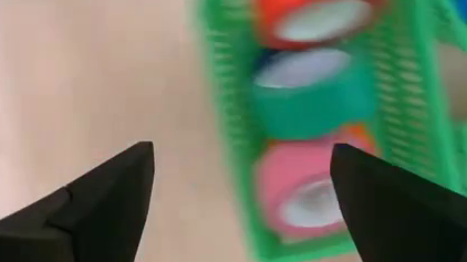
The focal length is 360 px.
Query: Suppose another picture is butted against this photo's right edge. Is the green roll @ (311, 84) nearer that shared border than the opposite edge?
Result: yes
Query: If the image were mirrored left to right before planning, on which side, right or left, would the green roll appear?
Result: left
